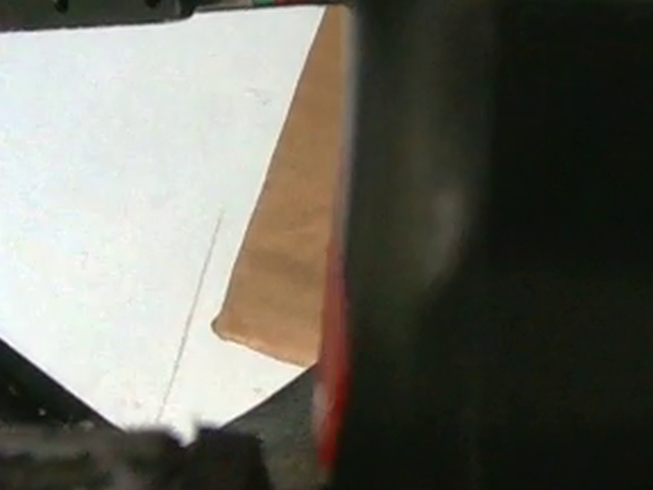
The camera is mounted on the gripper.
[request] The point at (162, 130) is how far from the camera? In mm, please. Format: JSON
[reply] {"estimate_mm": 327}
[request] What's the camera's distance to the point at (180, 141)? In mm, please. Format: JSON
[reply] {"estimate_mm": 326}
[request] Depth ordering question: the point at (221, 3) in front of the point at (164, 69) relative to the camera? Format: JSON
[reply] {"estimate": true}
[request] Is the point at (3, 300) less than 140 mm from the camera? Format: JSON
[reply] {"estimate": false}
